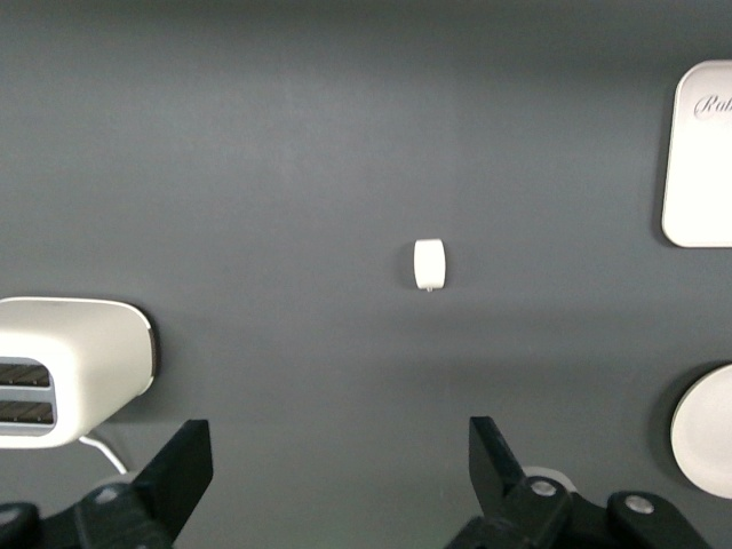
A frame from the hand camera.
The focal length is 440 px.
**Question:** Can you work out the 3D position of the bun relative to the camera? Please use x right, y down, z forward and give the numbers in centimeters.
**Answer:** [7.4, -1.7, 55.6]

